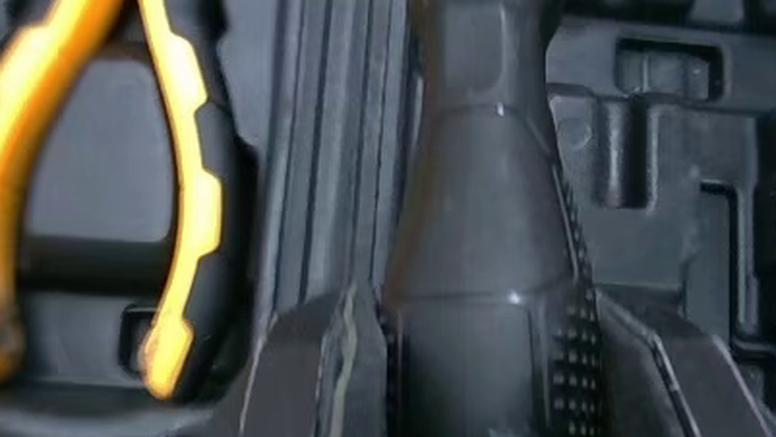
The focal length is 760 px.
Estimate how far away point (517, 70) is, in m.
0.098
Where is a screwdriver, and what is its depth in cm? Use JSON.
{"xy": [488, 292], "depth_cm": 8.2}
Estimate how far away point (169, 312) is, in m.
0.129
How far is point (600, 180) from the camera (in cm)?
14.7
